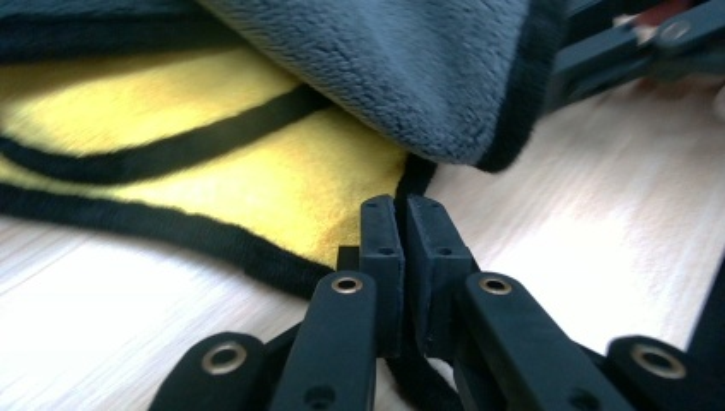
depth from camera for the cloth @ (x=257, y=154)
(in inches)
=> Looks like 5.4 inches.
How much is the distance from point (x=462, y=245) to the cloth @ (x=257, y=154) (inches)?
=> It comes to 3.5 inches.
For this image, determine the depth of point (x=67, y=95). (in inches)
=> Roughly 5.1 inches from the viewpoint.
In this picture, how far from the camera is point (x=479, y=185) (inches)?
=> Point (x=479, y=185) sits about 5.4 inches away.
What's the depth to point (x=474, y=273) (inches)?
=> About 2.9 inches from the camera.
Quick one: depth of point (x=695, y=211) (inches)?
=> Around 5.5 inches.
